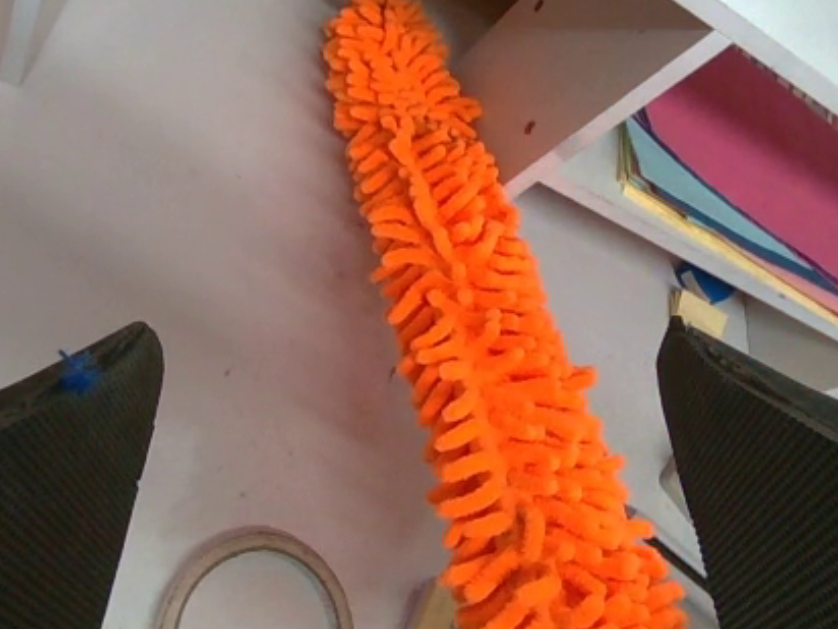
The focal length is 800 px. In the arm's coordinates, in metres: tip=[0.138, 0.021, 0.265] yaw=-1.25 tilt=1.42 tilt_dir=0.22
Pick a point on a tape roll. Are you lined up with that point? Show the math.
Tape roll: at (234, 544)
Where the gripper would land if lowered vertically: (94, 537)
Offset right in the picture ~ 0.061 m
Offset up in the picture ~ 0.001 m
Picture right, in the arm's axes = (cos(yaw), sin(yaw)) = (cos(-1.25), sin(-1.25)) = (0.315, -0.949)
Picture up, in the arm's axes = (-sin(yaw), cos(yaw)) = (0.949, 0.315)
Move = offset right * picture right + offset up * picture up = 0.061 * (0.315, -0.949) + 0.001 * (0.949, 0.315) = (0.020, -0.058) m
Target = tip + move = (0.138, 0.021) + (0.020, -0.058) = (0.158, -0.037) m
Distance to move = sqrt(0.020**2 + (-0.058)**2) = 0.061 m
Lined up (within 0.02 m)? 0.061 >= 0.02, so no
